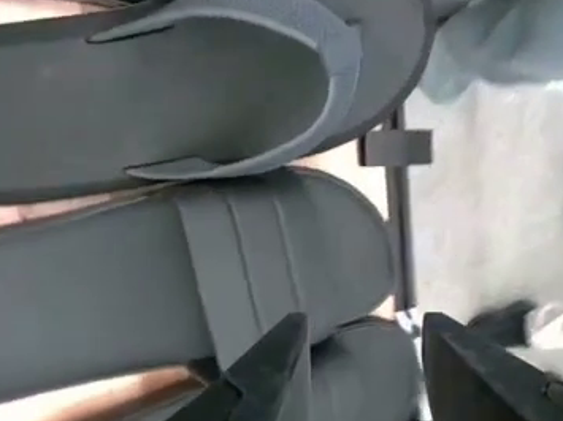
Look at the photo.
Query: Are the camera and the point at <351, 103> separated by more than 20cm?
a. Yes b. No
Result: a
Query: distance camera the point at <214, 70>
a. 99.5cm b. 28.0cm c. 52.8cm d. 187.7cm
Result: b
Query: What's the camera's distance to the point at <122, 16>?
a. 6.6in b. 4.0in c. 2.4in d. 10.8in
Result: d
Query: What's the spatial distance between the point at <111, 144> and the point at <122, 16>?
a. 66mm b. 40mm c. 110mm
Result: a
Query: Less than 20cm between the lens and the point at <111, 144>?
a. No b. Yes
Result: a
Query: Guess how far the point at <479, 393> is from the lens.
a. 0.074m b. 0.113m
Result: a
